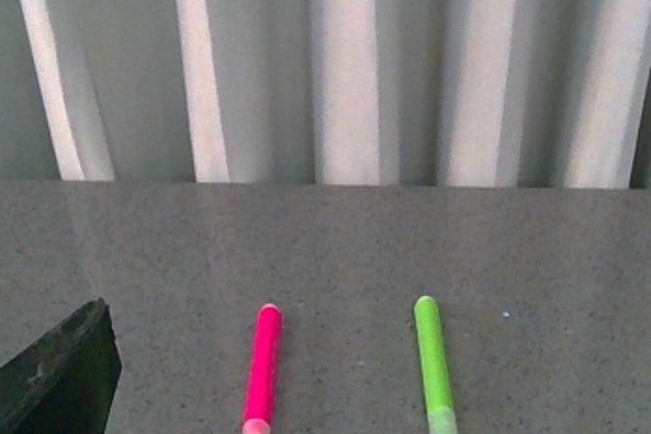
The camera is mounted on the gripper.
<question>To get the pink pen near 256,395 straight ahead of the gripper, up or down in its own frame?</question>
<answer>down</answer>
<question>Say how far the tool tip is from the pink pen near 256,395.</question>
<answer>about 35.8 centimeters</answer>
